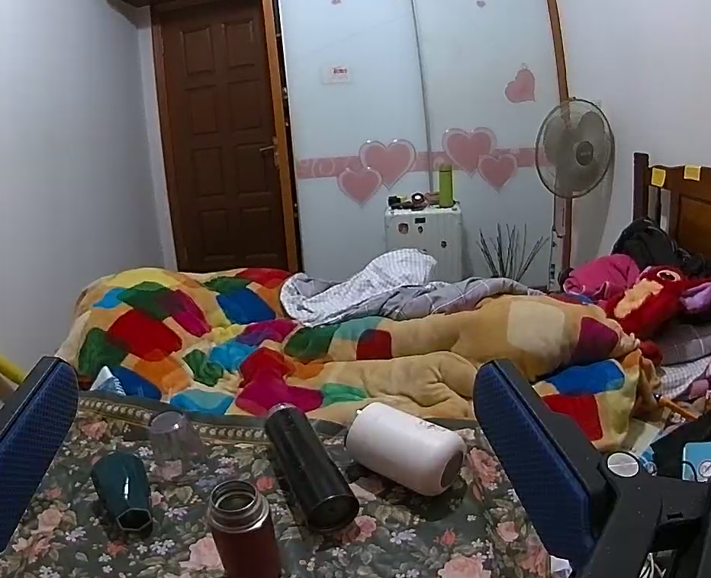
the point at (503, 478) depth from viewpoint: 0.60 m.
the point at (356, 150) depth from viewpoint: 2.33 m.
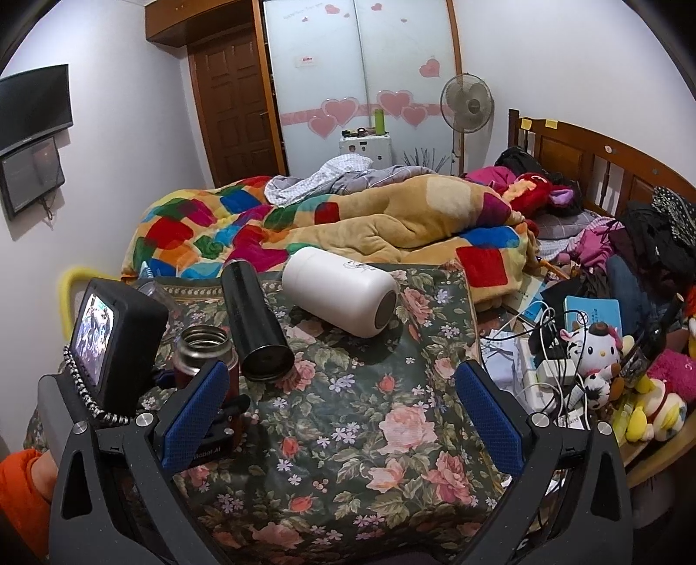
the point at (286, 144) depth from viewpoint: 1.91 m.
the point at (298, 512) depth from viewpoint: 0.18 m.
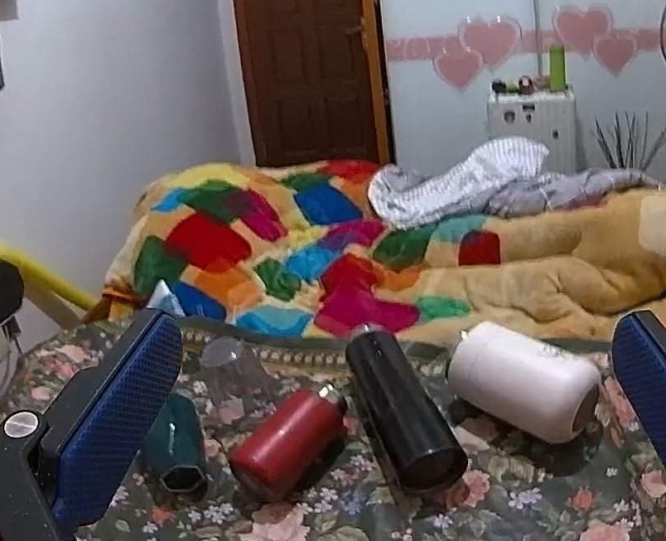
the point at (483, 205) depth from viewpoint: 1.00 m.
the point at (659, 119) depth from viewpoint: 1.94 m.
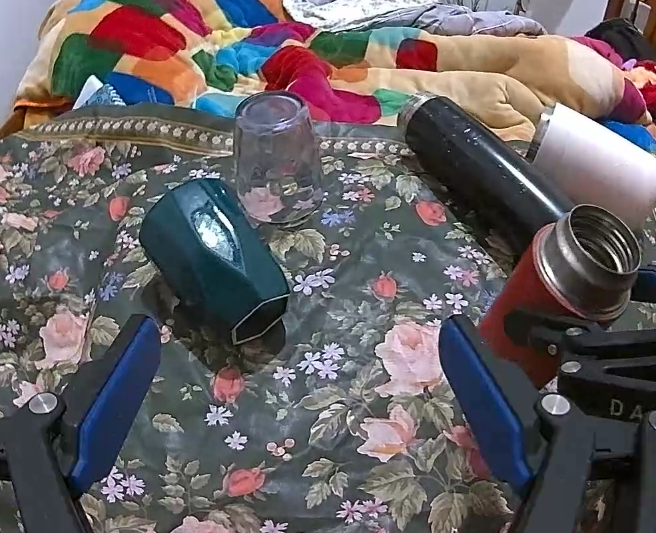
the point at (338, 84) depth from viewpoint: 0.64 m.
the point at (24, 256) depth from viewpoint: 0.29 m.
